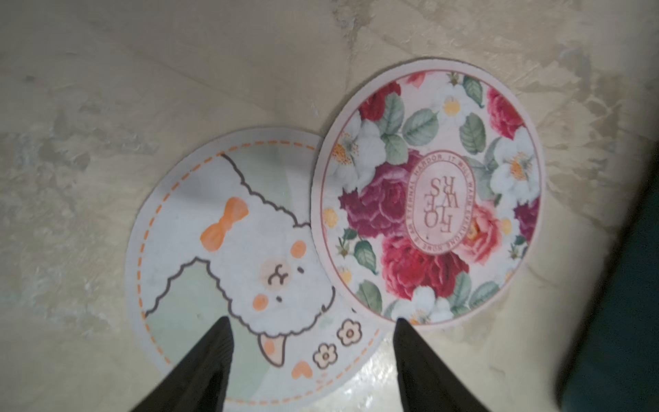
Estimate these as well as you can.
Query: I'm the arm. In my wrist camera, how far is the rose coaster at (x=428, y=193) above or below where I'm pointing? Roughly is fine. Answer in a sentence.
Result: Shift 2 centimeters up to line up.
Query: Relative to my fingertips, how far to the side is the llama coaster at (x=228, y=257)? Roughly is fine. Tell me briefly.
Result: 6 centimeters to the left, more or less.
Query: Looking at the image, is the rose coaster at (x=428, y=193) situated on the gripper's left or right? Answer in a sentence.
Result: That's right.
